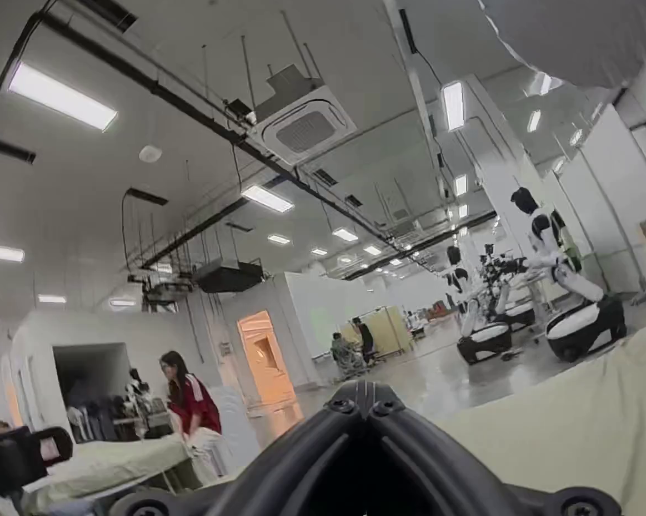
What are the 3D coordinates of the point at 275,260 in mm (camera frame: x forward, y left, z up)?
(9573, 1441, -77)

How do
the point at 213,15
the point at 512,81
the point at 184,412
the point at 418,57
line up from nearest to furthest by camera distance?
the point at 184,412
the point at 213,15
the point at 418,57
the point at 512,81

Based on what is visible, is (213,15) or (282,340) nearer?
(213,15)

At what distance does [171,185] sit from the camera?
640.7 cm

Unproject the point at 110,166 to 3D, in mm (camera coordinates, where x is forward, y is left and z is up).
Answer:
(5219, 4245, 1755)

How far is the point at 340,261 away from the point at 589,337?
7.866m

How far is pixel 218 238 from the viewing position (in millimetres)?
9155

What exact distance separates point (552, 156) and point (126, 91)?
11.184 metres

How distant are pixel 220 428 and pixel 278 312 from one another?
5848mm

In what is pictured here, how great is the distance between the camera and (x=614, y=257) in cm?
264.5

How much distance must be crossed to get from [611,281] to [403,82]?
538.5 cm

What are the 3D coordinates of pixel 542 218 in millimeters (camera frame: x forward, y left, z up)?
(2143, -1779, 321)

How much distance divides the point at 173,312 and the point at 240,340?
2027 millimetres

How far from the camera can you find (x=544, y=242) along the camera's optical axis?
2166 mm

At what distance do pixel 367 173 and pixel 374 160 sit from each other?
475 millimetres

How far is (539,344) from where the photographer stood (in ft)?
9.245

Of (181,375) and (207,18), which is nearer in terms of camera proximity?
(181,375)

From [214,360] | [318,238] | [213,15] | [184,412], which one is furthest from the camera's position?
[318,238]

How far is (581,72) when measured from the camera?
2.849 ft

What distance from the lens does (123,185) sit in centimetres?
581.1

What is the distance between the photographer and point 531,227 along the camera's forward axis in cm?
221.8

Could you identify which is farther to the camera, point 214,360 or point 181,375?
point 214,360

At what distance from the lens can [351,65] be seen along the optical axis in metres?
5.133
